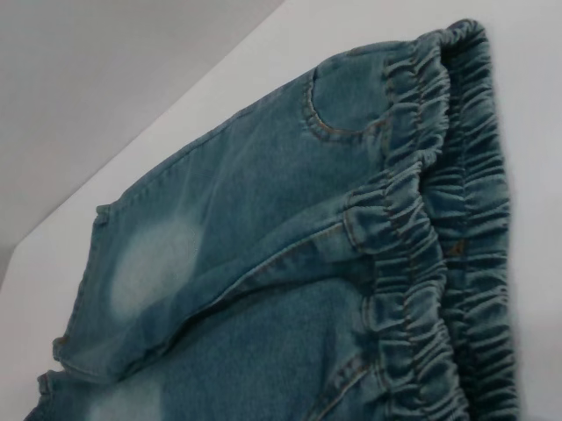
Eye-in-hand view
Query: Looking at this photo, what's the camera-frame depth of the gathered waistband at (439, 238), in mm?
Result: 255 mm
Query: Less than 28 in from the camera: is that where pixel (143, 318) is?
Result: yes
